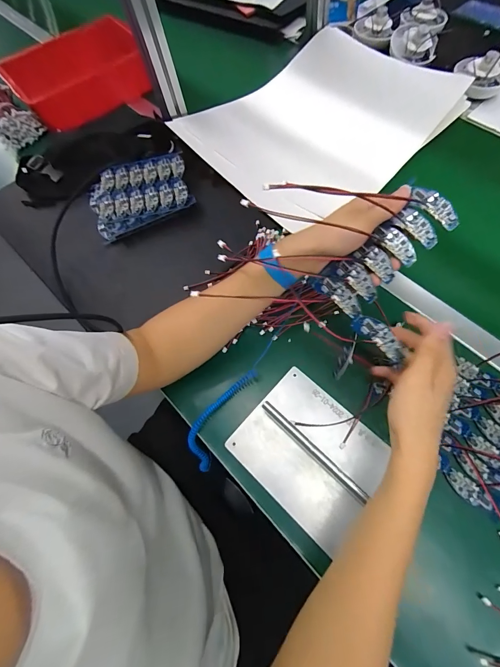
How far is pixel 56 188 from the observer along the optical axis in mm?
646

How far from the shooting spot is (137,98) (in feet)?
2.48

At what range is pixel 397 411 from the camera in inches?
11.47

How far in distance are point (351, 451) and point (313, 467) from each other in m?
0.05

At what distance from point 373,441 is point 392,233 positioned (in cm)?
25.7

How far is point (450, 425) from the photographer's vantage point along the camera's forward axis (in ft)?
1.33

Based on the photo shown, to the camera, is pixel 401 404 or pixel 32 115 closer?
pixel 401 404

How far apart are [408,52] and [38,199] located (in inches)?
33.82

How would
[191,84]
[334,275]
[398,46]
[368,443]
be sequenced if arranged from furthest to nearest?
[191,84] → [398,46] → [368,443] → [334,275]

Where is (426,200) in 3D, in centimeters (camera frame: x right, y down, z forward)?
(18.4, -13.8, 31.3)

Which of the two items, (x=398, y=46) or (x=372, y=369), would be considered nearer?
(x=372, y=369)

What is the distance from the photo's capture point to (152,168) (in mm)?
611

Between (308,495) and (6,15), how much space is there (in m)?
1.66

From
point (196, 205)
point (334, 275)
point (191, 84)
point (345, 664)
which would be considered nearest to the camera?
point (345, 664)

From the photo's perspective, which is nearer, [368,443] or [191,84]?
[368,443]

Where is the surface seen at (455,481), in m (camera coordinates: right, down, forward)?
(0.247, 0.176, 0.379)

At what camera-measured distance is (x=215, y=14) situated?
87.6cm

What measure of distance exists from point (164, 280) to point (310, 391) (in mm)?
325

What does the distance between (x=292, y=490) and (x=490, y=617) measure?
0.767ft

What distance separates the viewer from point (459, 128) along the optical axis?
59.1 centimetres

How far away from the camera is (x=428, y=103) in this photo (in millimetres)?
596

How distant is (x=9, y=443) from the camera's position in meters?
0.25

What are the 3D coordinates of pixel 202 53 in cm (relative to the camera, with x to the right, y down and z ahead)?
(-14.1, -83.9, 92.7)
